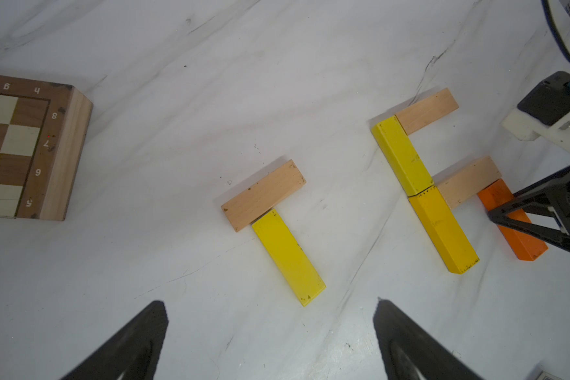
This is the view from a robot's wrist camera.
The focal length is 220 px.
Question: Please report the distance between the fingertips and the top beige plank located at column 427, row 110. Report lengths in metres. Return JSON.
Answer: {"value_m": 0.300}

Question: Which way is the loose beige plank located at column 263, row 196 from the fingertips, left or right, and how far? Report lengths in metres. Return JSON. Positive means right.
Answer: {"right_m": -0.008}

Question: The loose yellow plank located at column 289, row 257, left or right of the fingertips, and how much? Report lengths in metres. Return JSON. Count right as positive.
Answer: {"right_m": 0.017}

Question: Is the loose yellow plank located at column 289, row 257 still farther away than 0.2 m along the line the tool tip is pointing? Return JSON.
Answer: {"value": false}

